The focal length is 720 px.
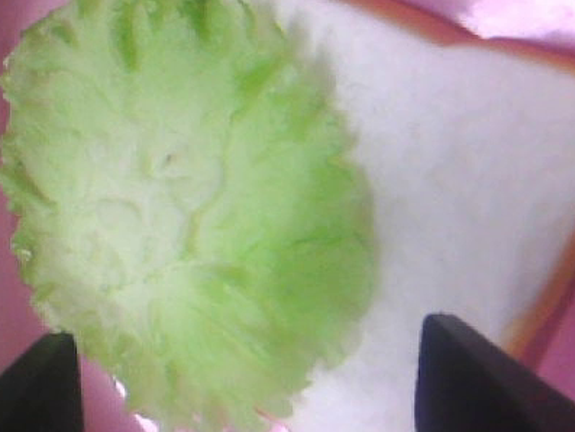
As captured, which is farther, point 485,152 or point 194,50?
point 194,50

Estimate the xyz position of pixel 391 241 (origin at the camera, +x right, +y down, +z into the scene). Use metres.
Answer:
(0.021, 0.005, 0.147)

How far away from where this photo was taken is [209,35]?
0.156 metres

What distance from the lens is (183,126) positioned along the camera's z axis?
0.536 ft

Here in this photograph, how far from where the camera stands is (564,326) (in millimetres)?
159

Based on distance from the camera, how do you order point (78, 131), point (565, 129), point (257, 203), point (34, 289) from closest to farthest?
point (565, 129) → point (257, 203) → point (78, 131) → point (34, 289)

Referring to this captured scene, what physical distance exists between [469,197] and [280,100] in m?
0.042

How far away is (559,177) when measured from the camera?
0.433 ft

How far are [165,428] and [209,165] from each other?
7.5 centimetres

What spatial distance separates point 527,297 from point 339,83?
0.054 meters

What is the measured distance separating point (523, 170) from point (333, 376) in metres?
0.060

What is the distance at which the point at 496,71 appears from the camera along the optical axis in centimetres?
13.3

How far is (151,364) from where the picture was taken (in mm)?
186

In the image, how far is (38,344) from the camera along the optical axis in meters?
0.110

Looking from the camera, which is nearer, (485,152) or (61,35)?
(485,152)

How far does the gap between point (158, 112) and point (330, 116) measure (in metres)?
0.044

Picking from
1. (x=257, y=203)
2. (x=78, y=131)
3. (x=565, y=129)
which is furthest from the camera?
(x=78, y=131)

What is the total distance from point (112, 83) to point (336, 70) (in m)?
0.059

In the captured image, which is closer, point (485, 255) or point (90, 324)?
point (485, 255)

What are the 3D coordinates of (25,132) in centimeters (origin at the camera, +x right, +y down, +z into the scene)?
(-7.1, -2.3, 19.2)

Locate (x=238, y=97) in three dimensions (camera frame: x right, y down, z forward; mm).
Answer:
(-11, -25, 154)

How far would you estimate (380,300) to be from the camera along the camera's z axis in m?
0.151

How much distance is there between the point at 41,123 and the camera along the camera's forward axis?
0.187m
